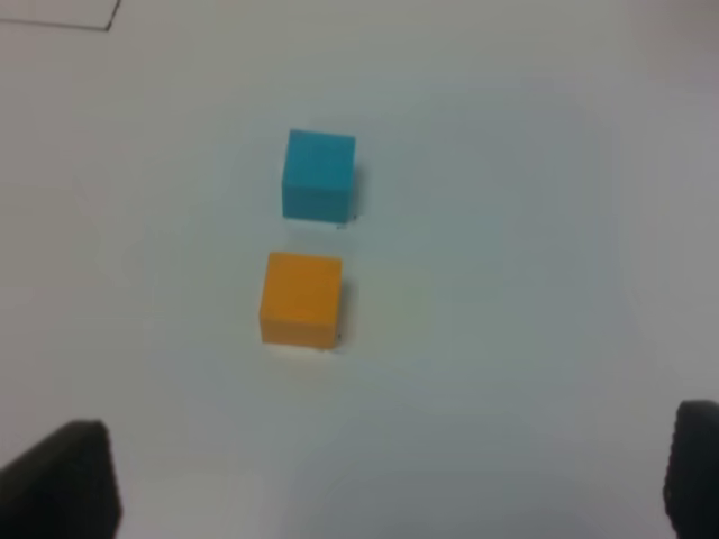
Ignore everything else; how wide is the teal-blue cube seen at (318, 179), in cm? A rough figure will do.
Edge to edge, the teal-blue cube seen at (318, 179) spans 4 centimetres.
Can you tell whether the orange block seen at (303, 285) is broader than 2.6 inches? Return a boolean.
False
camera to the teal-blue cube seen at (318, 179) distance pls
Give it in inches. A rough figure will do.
The camera is separated from the teal-blue cube seen at (318, 179) by 15 inches.
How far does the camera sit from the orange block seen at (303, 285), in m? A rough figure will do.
Along the camera's viewing axis, the orange block seen at (303, 285) is 0.36 metres out.
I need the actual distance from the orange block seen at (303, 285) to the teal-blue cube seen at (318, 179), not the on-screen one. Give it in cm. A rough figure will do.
The direct distance between the orange block seen at (303, 285) and the teal-blue cube seen at (318, 179) works out to 7 centimetres.
